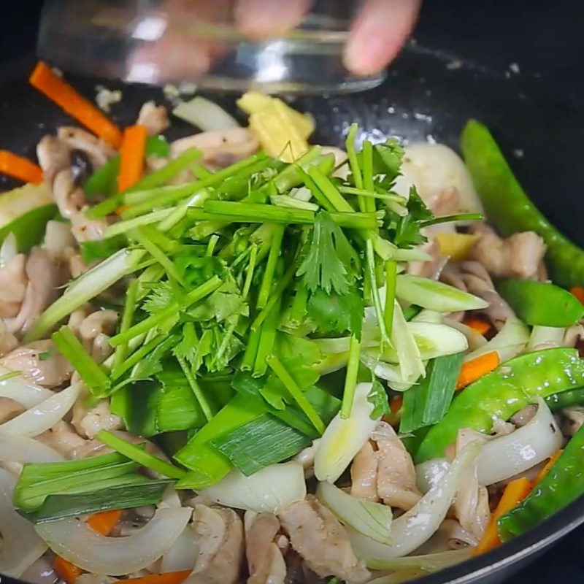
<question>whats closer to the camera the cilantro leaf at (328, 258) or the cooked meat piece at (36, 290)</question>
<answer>the cilantro leaf</answer>
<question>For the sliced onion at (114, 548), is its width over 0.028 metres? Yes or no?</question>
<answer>no</answer>
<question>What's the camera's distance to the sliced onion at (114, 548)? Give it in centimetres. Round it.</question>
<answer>37 centimetres</answer>
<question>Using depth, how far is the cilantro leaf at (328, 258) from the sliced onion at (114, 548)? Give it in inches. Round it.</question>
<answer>5 inches</answer>
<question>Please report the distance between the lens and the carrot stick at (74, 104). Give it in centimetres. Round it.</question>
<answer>51 centimetres</answer>
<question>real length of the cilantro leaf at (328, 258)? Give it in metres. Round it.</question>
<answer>0.03 metres</answer>
